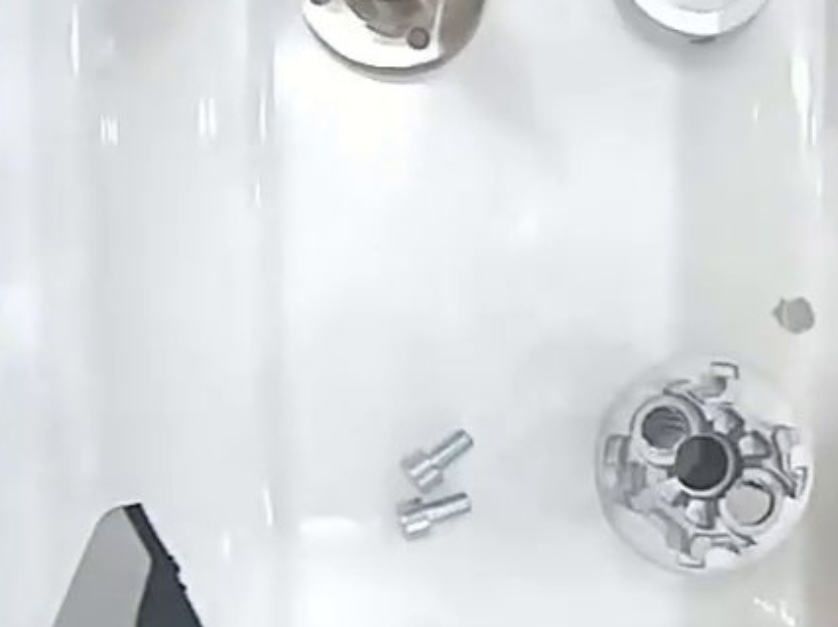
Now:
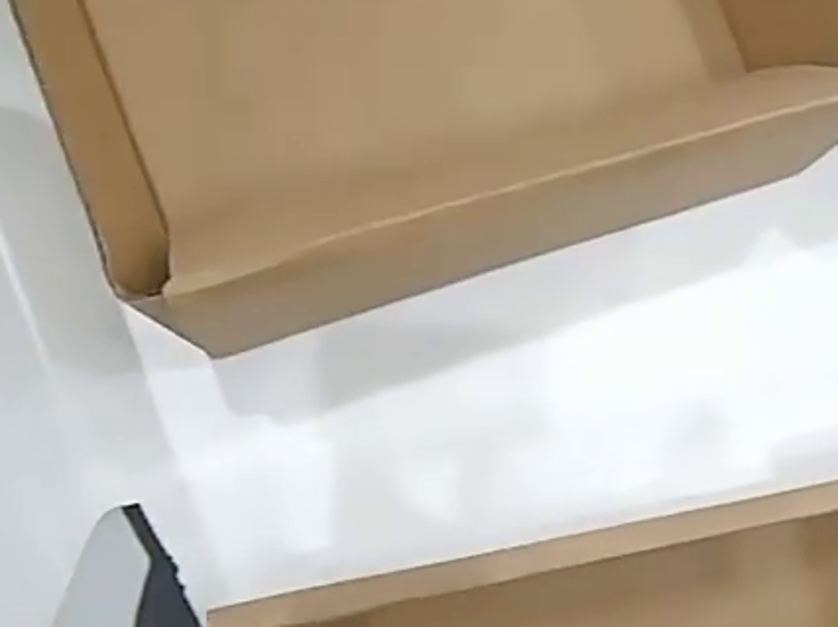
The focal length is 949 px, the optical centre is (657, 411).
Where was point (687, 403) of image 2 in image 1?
out of view
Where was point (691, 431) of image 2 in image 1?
out of view
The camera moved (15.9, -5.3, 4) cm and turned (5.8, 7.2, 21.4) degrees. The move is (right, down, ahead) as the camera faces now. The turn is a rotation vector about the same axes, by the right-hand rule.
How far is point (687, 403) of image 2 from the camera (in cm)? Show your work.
In image 1: out of view, so can't triangulate
Depth: about 31.8 cm
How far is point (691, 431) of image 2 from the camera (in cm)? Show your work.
In image 1: out of view, so can't triangulate
Depth: about 31.7 cm
